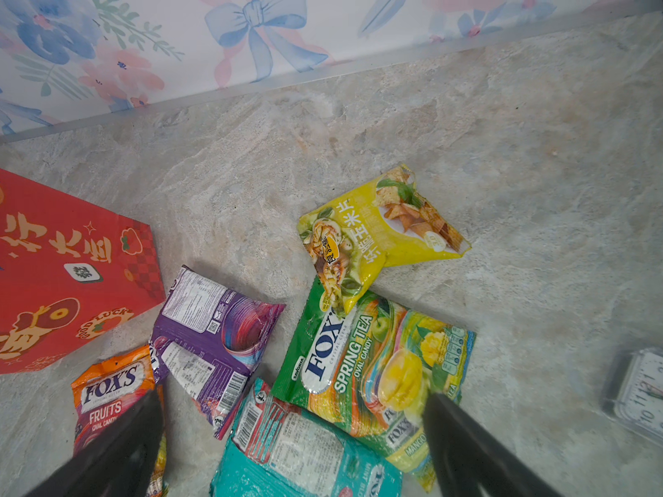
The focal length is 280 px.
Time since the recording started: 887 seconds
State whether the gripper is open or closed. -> It is open
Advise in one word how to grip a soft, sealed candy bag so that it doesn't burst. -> Gently
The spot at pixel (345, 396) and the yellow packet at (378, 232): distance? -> About 14.9 cm, straight-line.
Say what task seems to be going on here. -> The gripper seems to be picking up or sorting snack and candy packets on a stone-patterned surface.
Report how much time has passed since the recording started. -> 887 seconds
